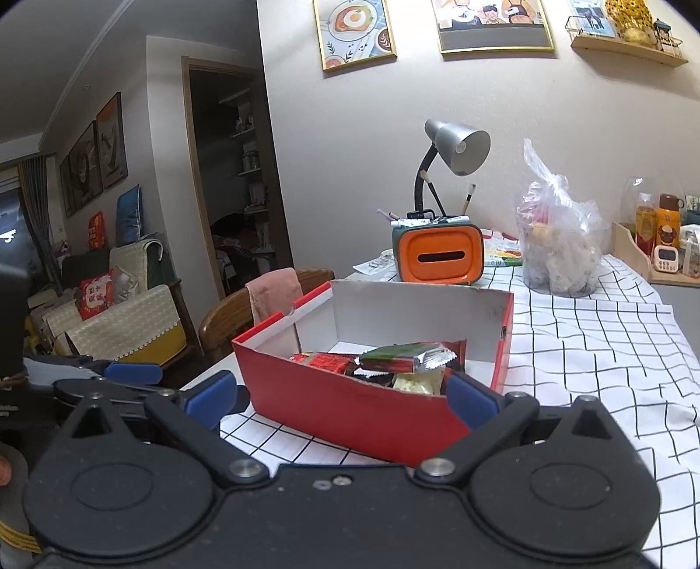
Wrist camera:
The spot at (x=351, y=156) lies at roughly 111.1 centimeters from the camera.
The depth of the spot at (x=141, y=213) is 185.5 centimeters.
From where the picture was taken, the spot at (x=502, y=53) is about 72.2 centimeters away.
The spot at (x=119, y=65) is at a depth of 154.0 centimeters.
